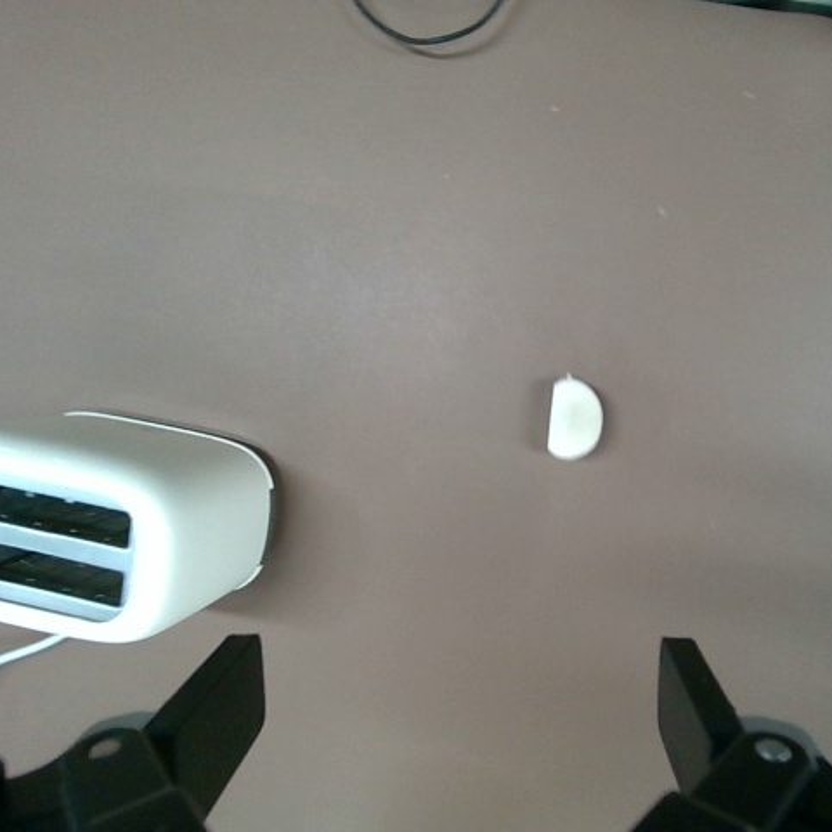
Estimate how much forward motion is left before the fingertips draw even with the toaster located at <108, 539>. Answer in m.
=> About 0.293 m
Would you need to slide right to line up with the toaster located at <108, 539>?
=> No
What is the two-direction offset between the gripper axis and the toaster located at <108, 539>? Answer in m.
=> Left 0.263 m and down 0.044 m
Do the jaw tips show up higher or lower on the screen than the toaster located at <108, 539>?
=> Lower
